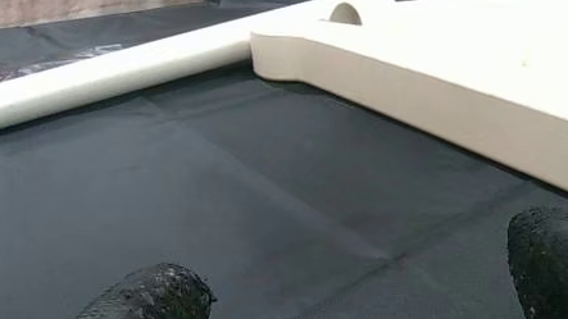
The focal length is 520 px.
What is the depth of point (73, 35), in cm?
52.8
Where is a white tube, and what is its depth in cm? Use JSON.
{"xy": [14, 101], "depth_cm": 32.6}
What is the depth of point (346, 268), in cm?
20.6
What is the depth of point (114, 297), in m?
0.08
